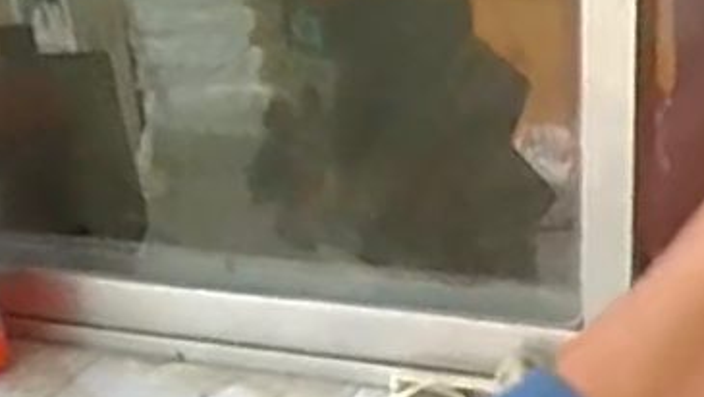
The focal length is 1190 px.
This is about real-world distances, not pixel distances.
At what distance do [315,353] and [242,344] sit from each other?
0.072 metres

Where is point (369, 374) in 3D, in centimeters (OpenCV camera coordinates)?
(1.4, 14.4, 96.9)

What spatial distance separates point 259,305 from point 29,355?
0.807ft

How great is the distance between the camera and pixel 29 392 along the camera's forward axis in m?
1.059

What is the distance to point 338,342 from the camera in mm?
986

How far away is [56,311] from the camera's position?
43.94 inches

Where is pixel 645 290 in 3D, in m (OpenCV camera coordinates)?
(0.092, 0.029, 0.366)

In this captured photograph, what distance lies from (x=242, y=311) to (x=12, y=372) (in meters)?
0.232

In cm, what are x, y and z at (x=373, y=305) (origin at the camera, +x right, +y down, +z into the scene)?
(1.8, 8.9, 98.3)

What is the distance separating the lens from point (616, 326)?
14.51 inches

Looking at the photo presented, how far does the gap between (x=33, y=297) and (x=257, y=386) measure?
9.87 inches

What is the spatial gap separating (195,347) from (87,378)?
101mm

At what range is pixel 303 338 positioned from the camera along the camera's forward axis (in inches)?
39.52

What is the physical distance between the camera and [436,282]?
3.206 feet

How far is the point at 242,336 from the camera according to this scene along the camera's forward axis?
1035 mm

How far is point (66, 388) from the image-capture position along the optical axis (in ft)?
3.497

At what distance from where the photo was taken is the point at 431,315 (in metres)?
0.946
